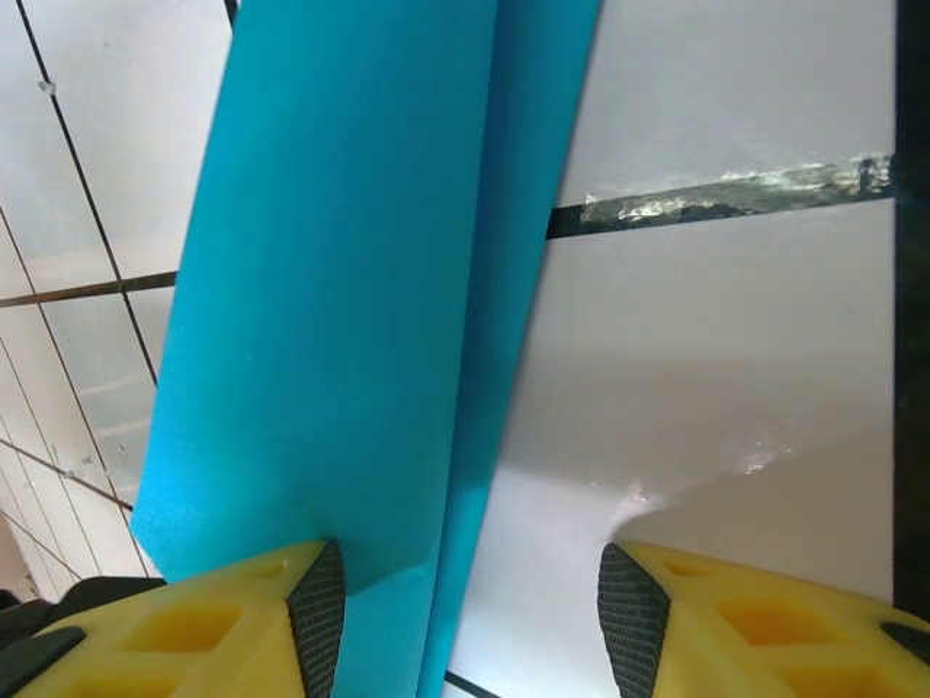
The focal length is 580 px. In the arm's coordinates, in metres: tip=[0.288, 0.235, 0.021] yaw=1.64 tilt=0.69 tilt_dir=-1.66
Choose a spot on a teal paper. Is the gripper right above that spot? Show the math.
Teal paper: pixel (301, 428)
Where the gripper would land: (522, 527)
Gap right in the picture ~ -0.024 m
Gap up in the picture ~ 0.023 m
Picture right, in the arm's axes = (cos(yaw), sin(yaw)) = (cos(1.64), sin(1.64)) = (-0.069, 0.998)
Picture up, in the arm's axes = (-sin(yaw), cos(yaw)) = (-0.998, -0.069)
Move = gap right * picture right + gap up * picture up = -0.024 * (-0.069, 0.998) + 0.023 * (-0.998, -0.069) = (-0.021, -0.026) m
New position = tip + move = (0.288, 0.235) + (-0.021, -0.026) = (0.267, 0.209) m
Distance to move = sqrt((-0.021)**2 + (-0.026)**2) = 0.033 m
Lined up (within 0.02 m)? 0.033 >= 0.02, so no
